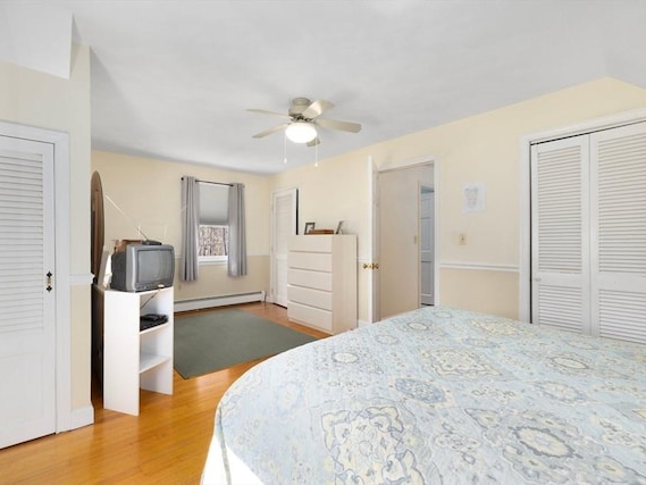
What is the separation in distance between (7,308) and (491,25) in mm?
3187

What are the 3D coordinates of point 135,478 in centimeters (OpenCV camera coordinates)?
(-95, 120, 149)

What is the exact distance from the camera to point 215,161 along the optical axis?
4574 millimetres

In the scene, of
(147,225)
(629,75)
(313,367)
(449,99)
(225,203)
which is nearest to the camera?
(313,367)

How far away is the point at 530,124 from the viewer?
248cm

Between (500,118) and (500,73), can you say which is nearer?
(500,73)

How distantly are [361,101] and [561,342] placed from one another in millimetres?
2234

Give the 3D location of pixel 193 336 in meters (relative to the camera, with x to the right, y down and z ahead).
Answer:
(-1.57, 1.15, 3.55)

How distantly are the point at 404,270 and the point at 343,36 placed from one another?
3.07 meters

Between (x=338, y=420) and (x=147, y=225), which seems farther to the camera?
(x=147, y=225)

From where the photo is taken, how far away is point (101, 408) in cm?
210

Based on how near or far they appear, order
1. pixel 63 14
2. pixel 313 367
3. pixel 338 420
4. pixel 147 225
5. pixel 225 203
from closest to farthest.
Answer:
pixel 338 420 < pixel 313 367 < pixel 63 14 < pixel 147 225 < pixel 225 203

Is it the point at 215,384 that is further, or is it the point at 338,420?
the point at 215,384

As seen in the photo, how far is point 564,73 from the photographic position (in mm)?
2092

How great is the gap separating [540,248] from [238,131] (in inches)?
125

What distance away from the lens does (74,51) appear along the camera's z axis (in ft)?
5.96

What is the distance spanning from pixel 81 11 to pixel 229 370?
2.71 meters

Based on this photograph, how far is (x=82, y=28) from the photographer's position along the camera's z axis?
1.69 metres

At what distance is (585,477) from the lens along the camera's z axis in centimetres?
56

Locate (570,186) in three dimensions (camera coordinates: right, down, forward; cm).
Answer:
(196, -44, 230)

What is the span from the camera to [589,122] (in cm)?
218

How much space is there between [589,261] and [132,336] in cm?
340

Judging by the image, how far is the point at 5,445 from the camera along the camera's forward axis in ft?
5.46
